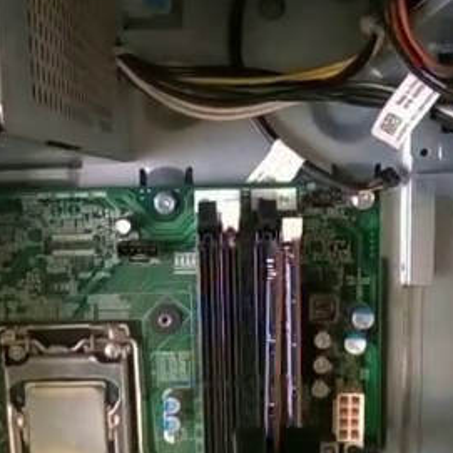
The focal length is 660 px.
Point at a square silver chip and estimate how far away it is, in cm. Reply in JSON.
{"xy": [64, 430], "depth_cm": 24.8}
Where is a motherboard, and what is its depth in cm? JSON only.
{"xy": [9, 358], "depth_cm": 24.6}
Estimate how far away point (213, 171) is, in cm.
24.8
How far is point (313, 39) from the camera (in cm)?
24.2
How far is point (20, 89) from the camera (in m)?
0.11
